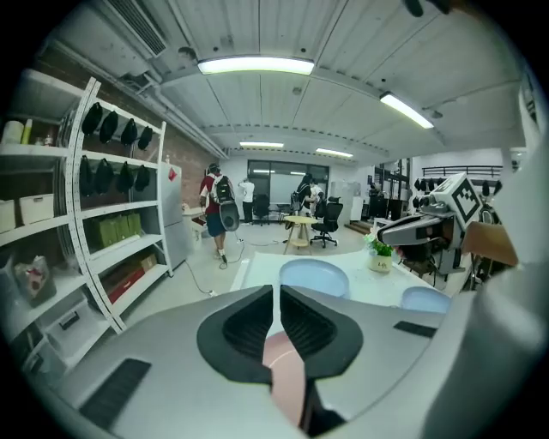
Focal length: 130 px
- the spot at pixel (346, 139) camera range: 308 cm.
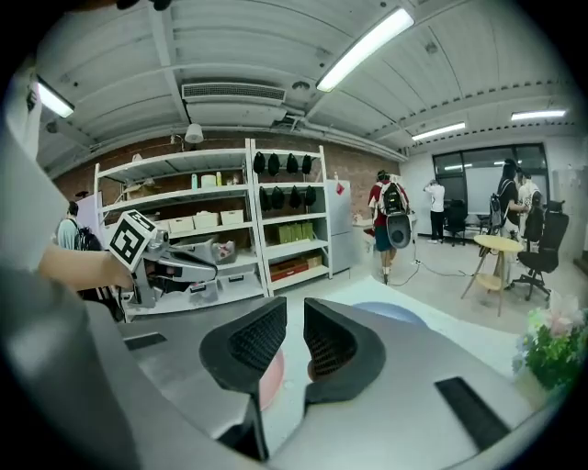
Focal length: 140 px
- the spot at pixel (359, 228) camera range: 247 cm.
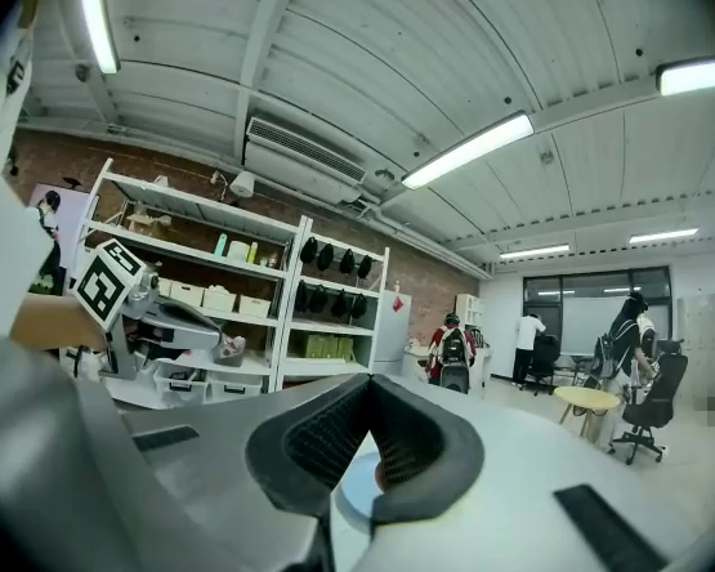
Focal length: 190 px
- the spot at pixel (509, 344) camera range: 382 cm.
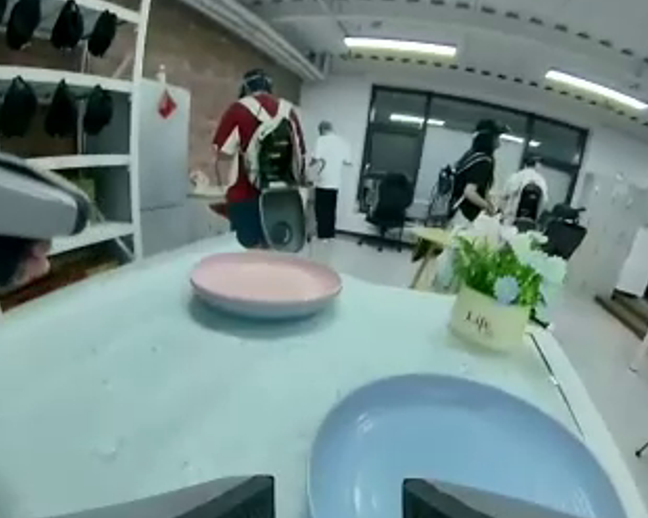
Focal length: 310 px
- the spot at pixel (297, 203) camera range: 220 cm.
